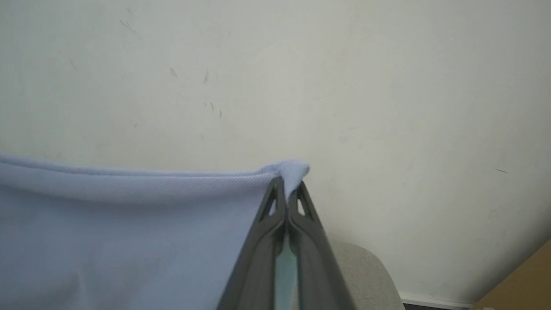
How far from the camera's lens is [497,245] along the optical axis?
604 millimetres

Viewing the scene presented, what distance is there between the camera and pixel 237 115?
0.486 m

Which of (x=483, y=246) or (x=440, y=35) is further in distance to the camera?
(x=483, y=246)

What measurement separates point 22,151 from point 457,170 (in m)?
1.026

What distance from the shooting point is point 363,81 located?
1.423 ft

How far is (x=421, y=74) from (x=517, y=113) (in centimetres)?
22.6

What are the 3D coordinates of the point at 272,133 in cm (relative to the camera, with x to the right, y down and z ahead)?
(-0.6, -4.4, 49.9)

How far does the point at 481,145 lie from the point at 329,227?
38.5 cm

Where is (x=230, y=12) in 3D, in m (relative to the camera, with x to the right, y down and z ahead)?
(-0.076, -0.238, 0.398)

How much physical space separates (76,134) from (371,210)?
2.309 ft

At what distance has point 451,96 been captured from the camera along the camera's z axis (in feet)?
1.421

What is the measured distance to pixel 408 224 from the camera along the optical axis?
59.0 centimetres

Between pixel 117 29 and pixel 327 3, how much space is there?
0.369 meters

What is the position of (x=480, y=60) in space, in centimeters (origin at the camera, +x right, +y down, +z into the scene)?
(36.4, -17.0, 39.8)

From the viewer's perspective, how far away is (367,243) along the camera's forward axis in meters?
0.632

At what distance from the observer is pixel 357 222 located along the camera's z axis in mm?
599

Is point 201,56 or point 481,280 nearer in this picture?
point 201,56

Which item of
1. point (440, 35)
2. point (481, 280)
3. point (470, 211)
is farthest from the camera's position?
point (481, 280)

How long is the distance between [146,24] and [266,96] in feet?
0.791

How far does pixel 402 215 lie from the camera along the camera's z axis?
577mm

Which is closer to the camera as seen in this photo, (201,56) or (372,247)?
(201,56)

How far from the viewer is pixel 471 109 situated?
17.36 inches

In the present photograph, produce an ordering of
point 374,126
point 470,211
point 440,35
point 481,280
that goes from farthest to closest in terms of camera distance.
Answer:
1. point 481,280
2. point 470,211
3. point 374,126
4. point 440,35
